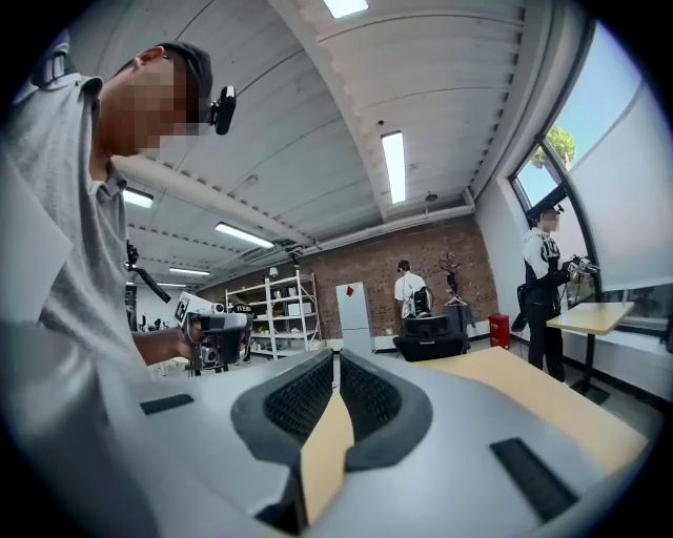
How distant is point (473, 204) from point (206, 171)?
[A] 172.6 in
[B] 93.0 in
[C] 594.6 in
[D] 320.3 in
[A] 172.6 in
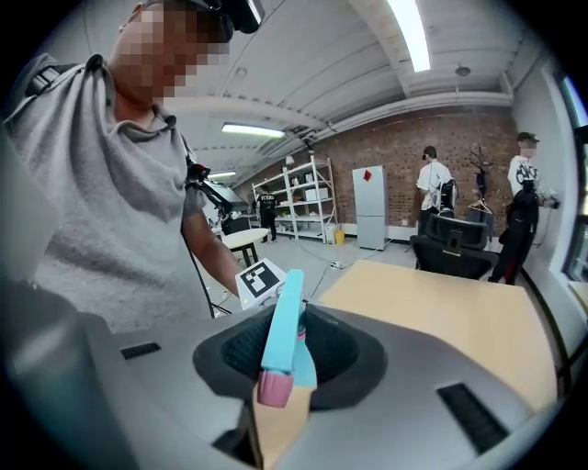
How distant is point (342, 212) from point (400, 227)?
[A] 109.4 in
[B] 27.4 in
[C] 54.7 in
[C] 54.7 in
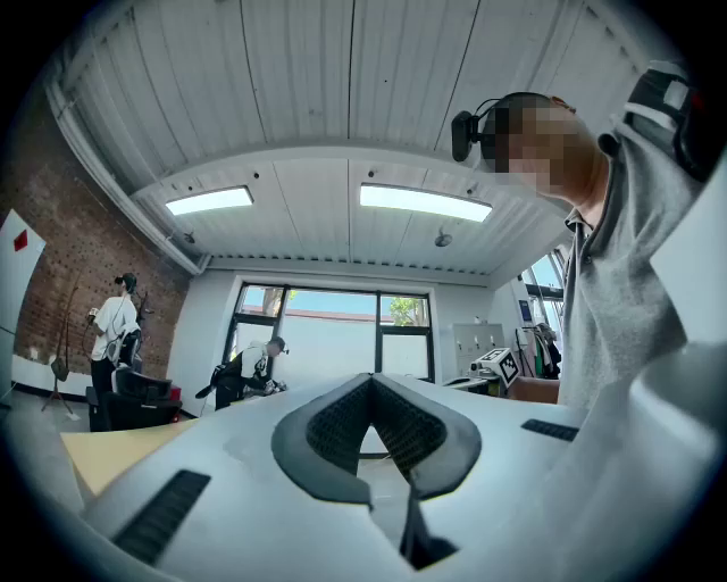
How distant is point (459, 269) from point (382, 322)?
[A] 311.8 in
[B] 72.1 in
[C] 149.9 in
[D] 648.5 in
[B] 72.1 in
